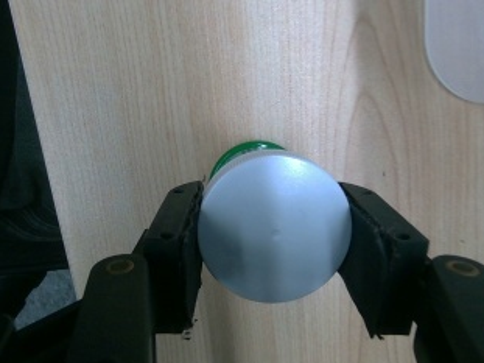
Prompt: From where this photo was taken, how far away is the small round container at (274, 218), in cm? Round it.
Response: Approx. 8 cm

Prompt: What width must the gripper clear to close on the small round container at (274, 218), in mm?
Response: Approx. 39 mm

